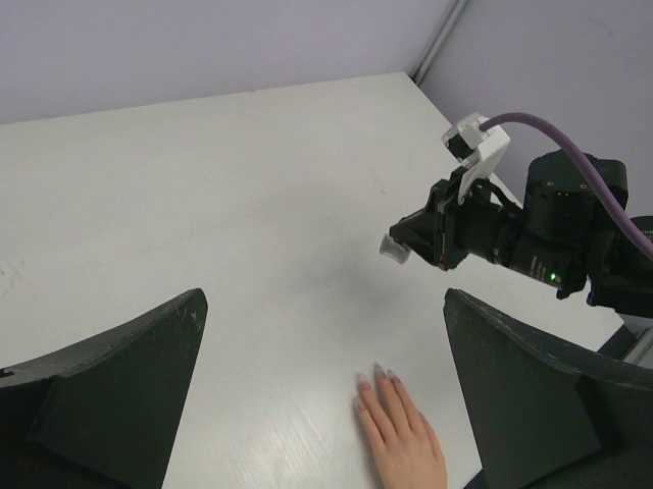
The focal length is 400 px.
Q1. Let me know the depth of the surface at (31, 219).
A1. Looks like 18.8 inches.

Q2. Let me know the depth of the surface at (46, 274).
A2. Looks like 17.8 inches.

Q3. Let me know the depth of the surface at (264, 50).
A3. Looks like 26.3 inches.

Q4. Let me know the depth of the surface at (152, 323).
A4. Looks like 4.3 inches.

